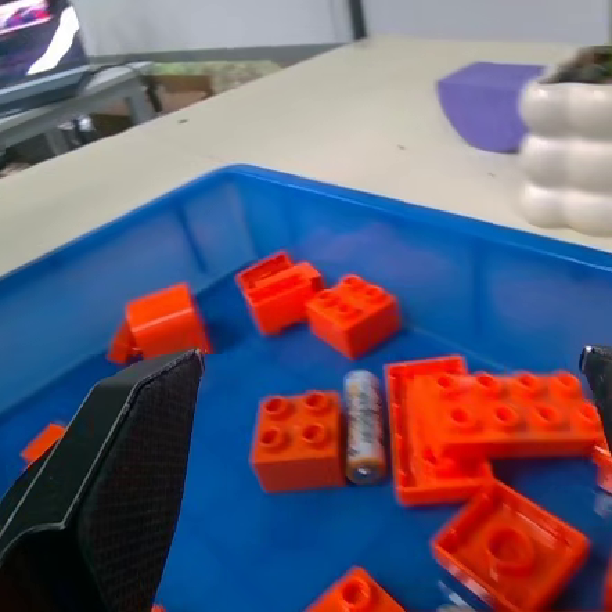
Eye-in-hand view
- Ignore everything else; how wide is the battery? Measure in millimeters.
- 13 millimeters
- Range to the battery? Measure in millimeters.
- 202 millimeters
